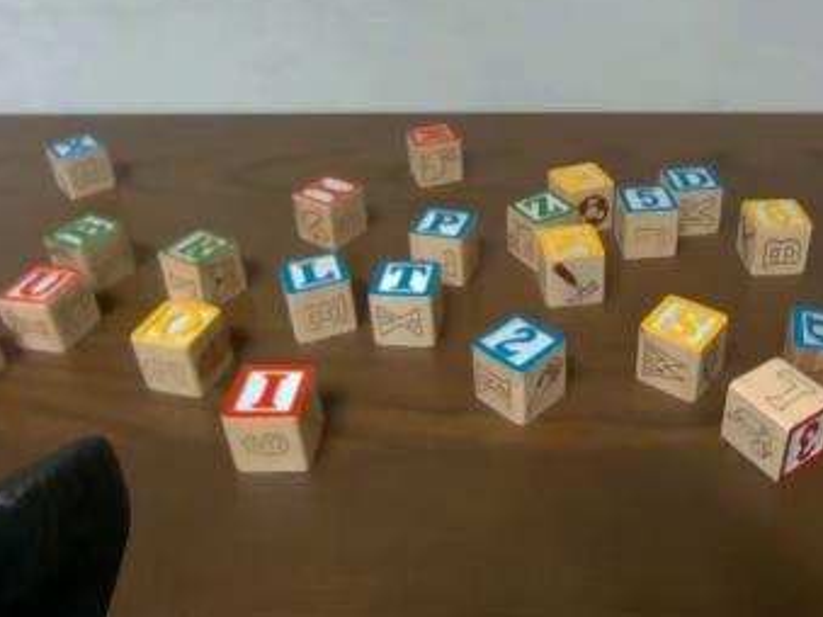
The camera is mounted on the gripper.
Q: Determine the axial distance between the fingertips and the yellow-faced cube at [683, 331]. Reply in plain English.
A: Looks like 22.1 cm.
Q: Horizontally speaking, is the yellow-faced cube at [683, 331] right of the tool tip? (Y/N)
A: Y
